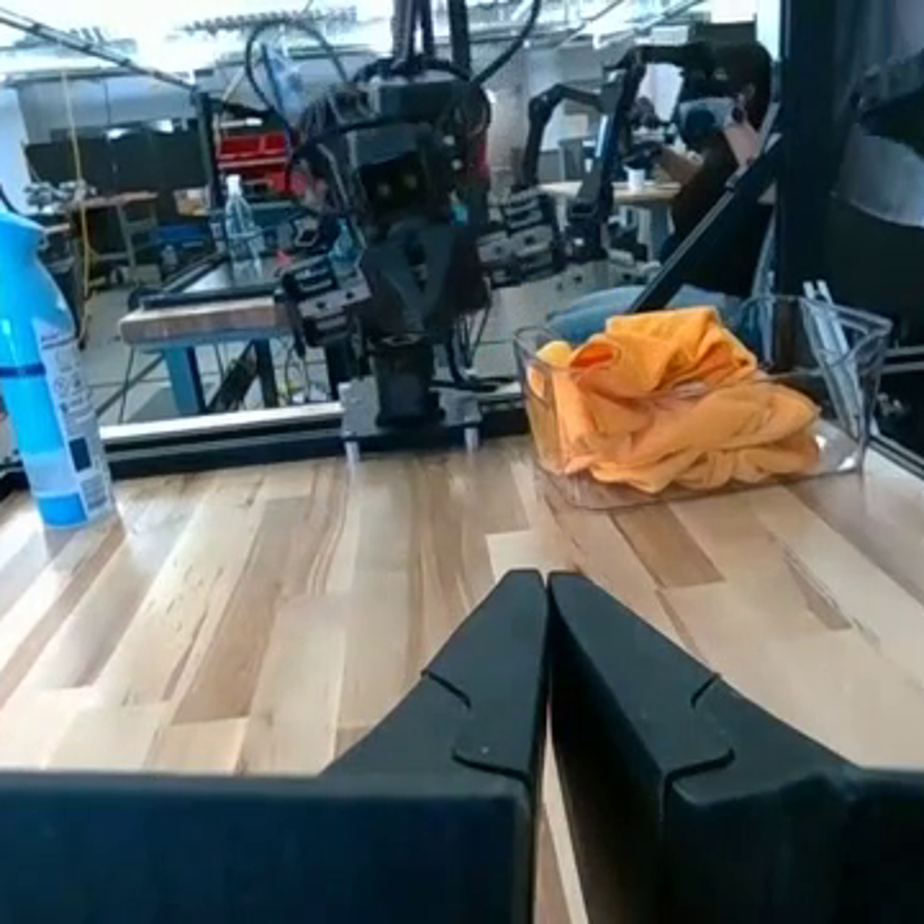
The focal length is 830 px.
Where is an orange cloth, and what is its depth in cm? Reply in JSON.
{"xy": [671, 414], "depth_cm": 58.5}
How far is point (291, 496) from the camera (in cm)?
67.4
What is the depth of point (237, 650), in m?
0.464
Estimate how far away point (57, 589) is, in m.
0.556
